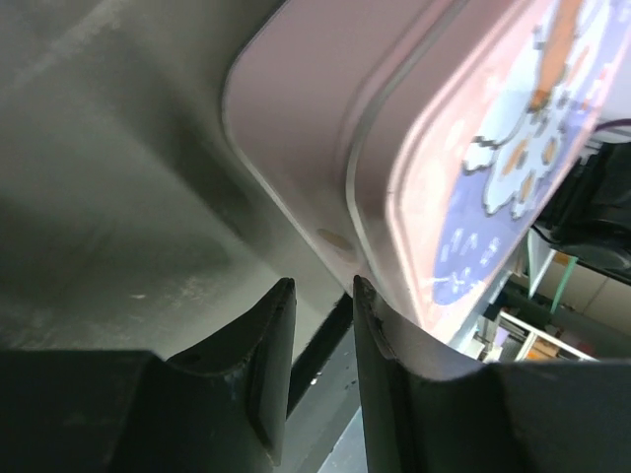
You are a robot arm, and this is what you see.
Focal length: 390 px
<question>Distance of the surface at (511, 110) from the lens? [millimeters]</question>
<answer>About 116 mm from the camera.</answer>
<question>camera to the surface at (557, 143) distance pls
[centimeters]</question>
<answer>Around 18.8 cm.</answer>
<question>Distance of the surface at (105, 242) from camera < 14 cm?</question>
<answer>yes</answer>
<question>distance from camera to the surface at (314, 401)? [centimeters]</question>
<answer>26.5 cm, roughly.</answer>
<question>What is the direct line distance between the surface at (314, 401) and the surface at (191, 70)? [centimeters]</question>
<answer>About 23.0 cm.</answer>
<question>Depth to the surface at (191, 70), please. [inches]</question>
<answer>Approximately 4.0 in.</answer>
